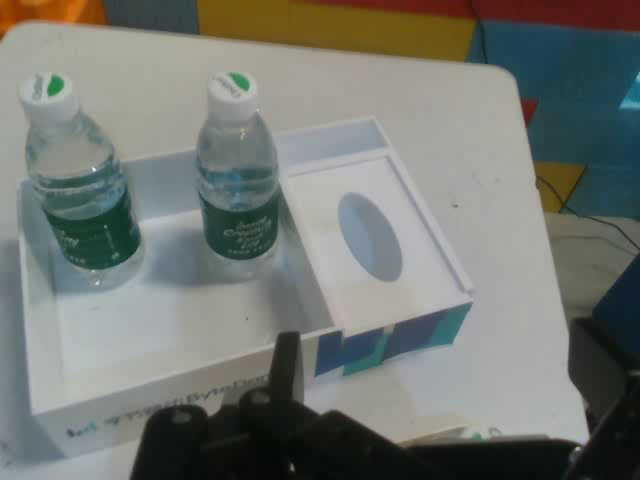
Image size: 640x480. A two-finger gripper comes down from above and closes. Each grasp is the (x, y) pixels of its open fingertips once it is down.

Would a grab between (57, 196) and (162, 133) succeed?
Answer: No

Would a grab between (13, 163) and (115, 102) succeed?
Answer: Yes

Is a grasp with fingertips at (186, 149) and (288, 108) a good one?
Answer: Yes

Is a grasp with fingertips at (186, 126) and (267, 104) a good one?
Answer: Yes

